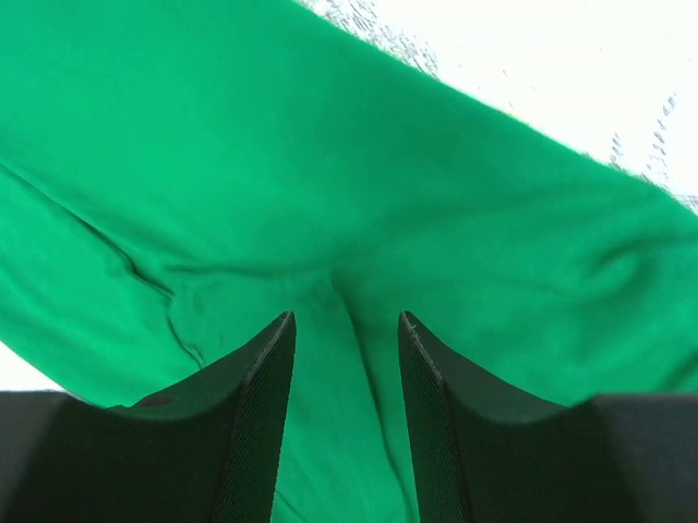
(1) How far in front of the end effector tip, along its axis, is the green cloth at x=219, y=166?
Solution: Estimated 0.072 m.
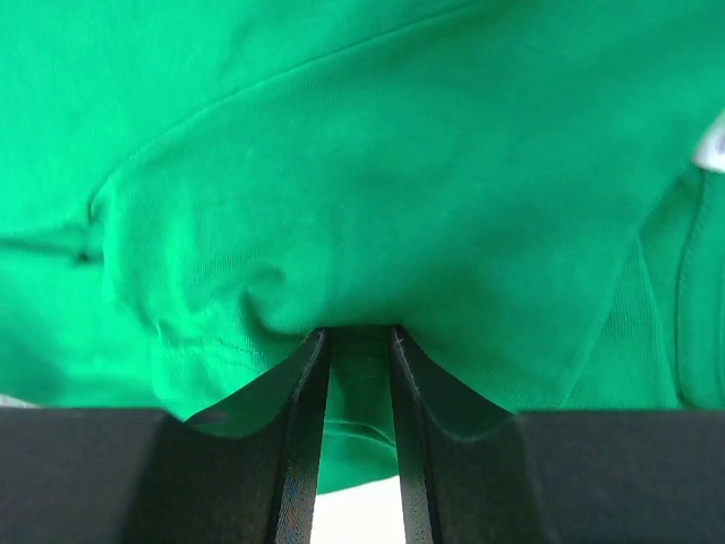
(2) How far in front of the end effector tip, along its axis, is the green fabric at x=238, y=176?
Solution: Estimated 0.033 m.
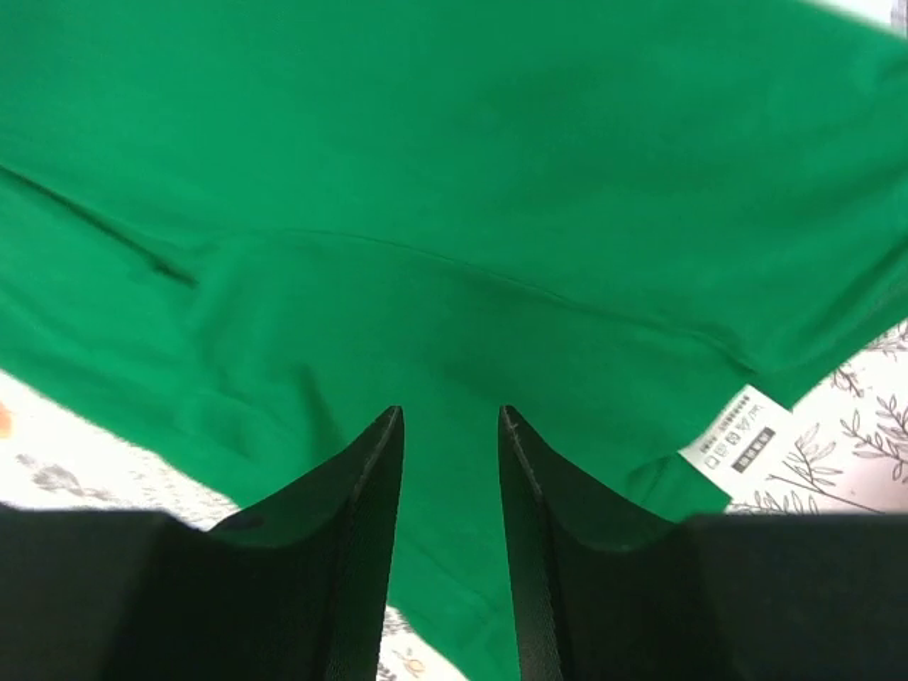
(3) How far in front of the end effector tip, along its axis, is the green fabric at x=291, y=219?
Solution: Estimated 0.079 m.
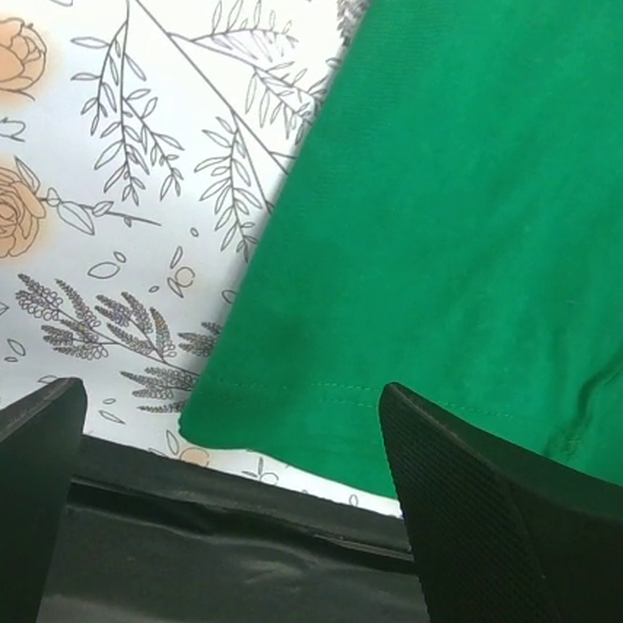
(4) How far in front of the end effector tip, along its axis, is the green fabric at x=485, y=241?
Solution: Estimated 0.054 m.
